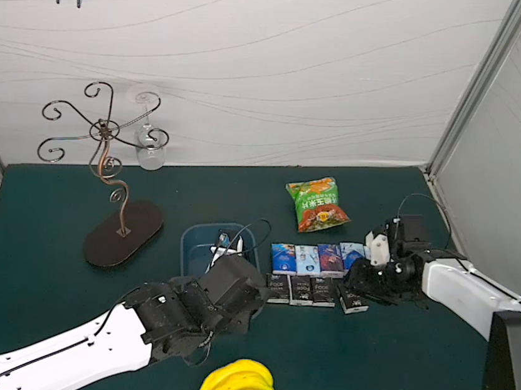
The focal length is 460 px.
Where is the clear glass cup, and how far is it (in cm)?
(150, 156), 101.4 cm
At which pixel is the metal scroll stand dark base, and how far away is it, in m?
(105, 129), 0.862 m
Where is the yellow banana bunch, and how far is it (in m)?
(250, 378), 0.822 m
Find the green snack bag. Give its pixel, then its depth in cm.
(317, 205), 109.9 cm
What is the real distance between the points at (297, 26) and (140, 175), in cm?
45.9
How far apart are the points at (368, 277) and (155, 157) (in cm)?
50.2
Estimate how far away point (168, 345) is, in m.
0.509
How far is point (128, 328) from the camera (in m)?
0.501
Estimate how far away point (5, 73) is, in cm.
103.8
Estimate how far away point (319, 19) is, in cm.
95.4
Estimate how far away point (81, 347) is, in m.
0.473
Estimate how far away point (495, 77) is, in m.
1.028
